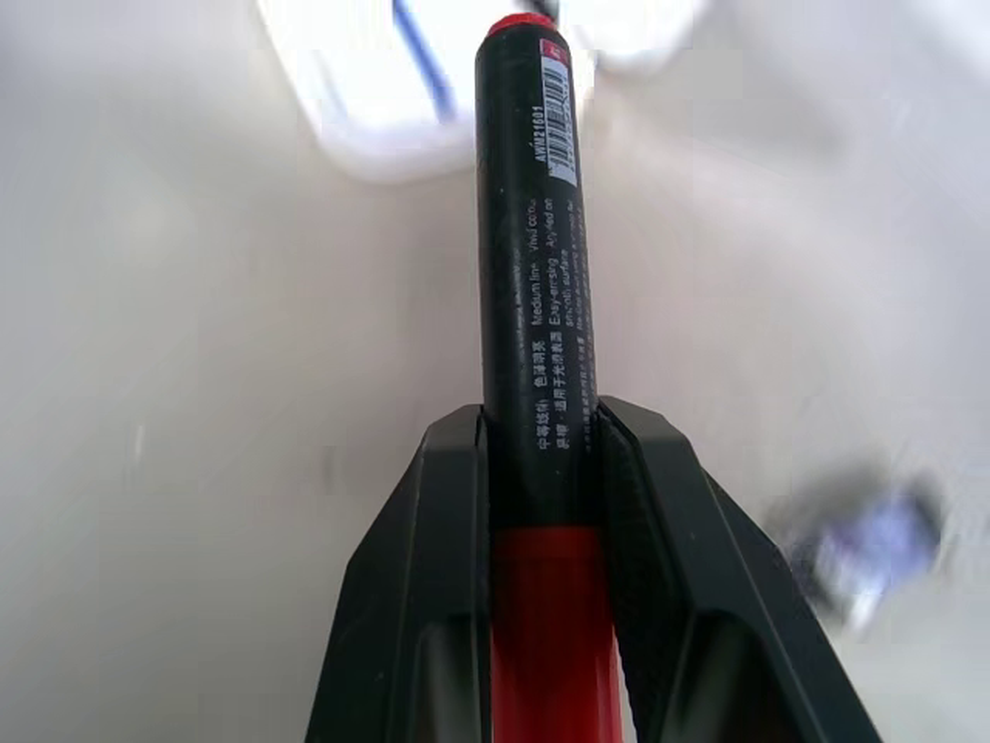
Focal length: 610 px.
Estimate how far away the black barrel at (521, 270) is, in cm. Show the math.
Real size ~ 1.6 cm
Edge pixels: (480, 272), (586, 269)
Size in pixels = sqrt((586 - 480)**2 + (272 - 269)**2) = 106 px
Distance = focal length * real size / size in pixels = 610 * 1.6 / 106 = 9.2 cm
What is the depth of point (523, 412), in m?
0.084
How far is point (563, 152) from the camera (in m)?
0.098
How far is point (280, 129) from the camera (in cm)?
18.4
